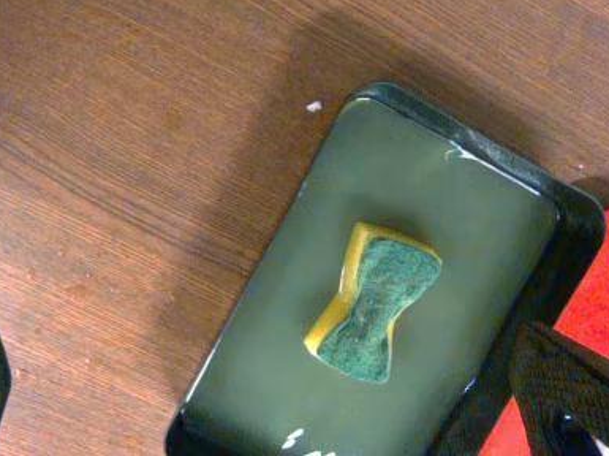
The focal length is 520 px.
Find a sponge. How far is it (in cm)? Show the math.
Location: (391, 265)
Edges: (342, 373), (403, 236)
Apparent span = sqrt((403 - 342)^2 + (373 - 236)^2) = 150 px
Real span: about 9.7 cm
Distance from the camera = focal length * real span / apparent span = 520 * 9.7 / 150 = 33.6 cm
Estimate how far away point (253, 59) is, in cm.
33.3
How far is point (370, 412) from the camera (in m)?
0.36
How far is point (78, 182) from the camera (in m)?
0.33
